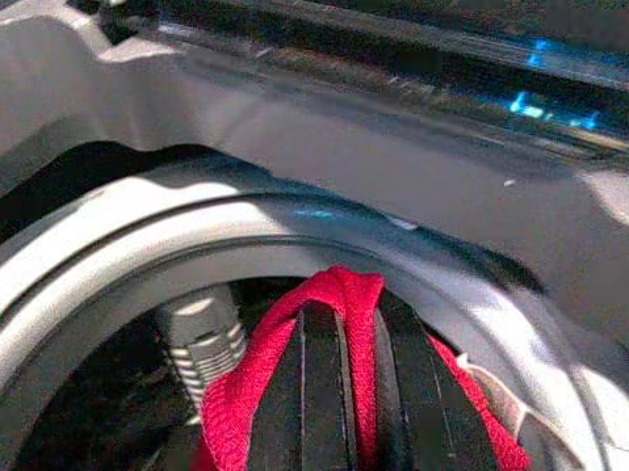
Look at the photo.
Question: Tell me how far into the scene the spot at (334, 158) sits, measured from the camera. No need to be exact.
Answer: ~27 cm

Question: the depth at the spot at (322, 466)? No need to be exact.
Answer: ~7 cm

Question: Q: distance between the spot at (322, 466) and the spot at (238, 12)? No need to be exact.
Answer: ~25 cm

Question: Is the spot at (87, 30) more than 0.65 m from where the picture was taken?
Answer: no

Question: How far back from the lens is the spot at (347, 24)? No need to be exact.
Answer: ~24 cm

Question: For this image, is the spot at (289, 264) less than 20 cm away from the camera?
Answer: no

